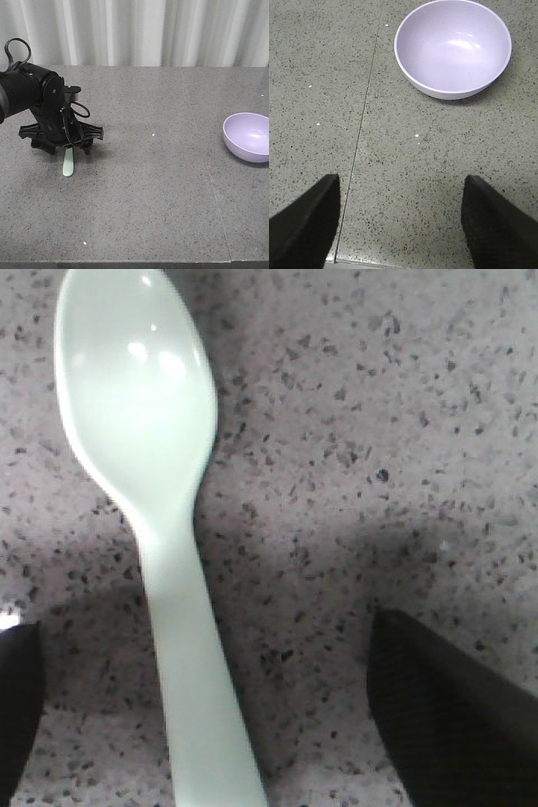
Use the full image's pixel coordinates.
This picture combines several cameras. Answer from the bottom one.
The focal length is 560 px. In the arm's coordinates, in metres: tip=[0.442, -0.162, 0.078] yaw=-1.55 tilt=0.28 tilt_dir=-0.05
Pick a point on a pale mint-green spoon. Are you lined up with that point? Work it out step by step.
Pale mint-green spoon: at (149, 426)
Where the gripper would land: (204, 652)
Offset right in the image ≈ -0.012 m
Offset up in the image ≈ 0.048 m
Image right, in the arm's axes = (cos(yaw), sin(yaw)) = (cos(-1.55), sin(-1.55)) = (0.021, -1.000)
Image up, in the arm's axes = (-sin(yaw), cos(yaw)) = (1.000, 0.021)
Move = offset right · image right + offset up · image up = -0.012 · (0.021, -1.000) + 0.048 · (1.000, 0.021) = (0.048, 0.013) m
New position = tip + move = (0.442, -0.162) + (0.048, 0.013) = (0.490, -0.149) m
Distance to move = √(0.048² + 0.013²) = 0.050 m
Lined up (within 0.02 m)? 0.050 ≥ 0.02, so no
